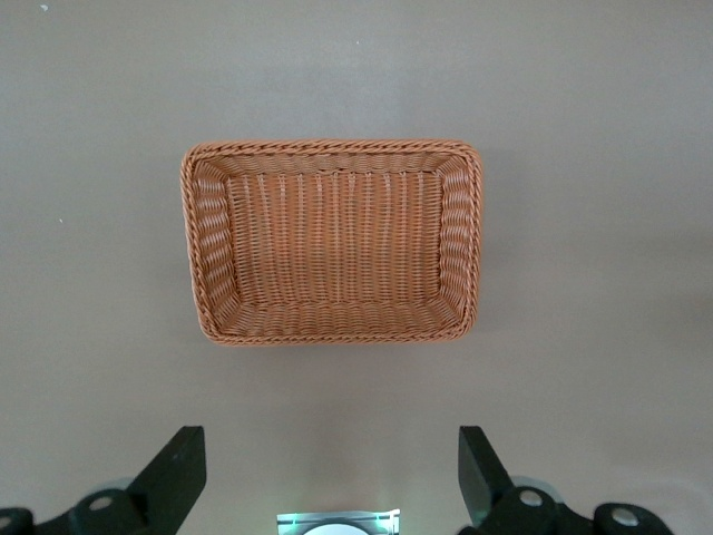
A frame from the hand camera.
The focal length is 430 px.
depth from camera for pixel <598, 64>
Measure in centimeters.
52.4 cm

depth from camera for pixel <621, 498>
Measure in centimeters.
68.9 cm

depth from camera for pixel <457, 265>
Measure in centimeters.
54.9 cm

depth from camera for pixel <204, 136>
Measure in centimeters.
52.9 cm

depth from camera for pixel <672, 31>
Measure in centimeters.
51.8 cm

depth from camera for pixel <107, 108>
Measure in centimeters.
51.7 cm

